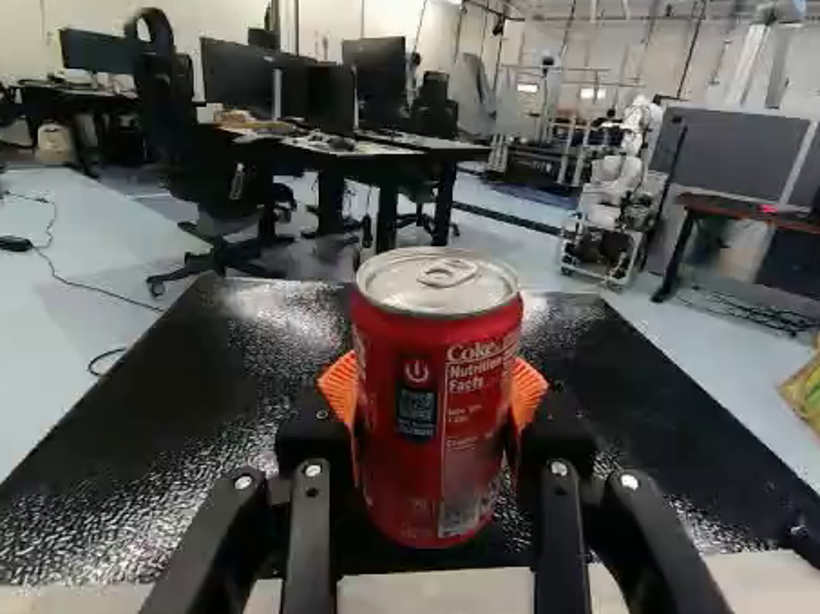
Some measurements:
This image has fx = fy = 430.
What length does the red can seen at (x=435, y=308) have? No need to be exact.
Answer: 12 cm
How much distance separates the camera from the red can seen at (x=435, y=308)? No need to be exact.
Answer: 13 cm
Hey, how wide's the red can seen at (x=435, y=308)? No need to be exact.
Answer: 5 cm
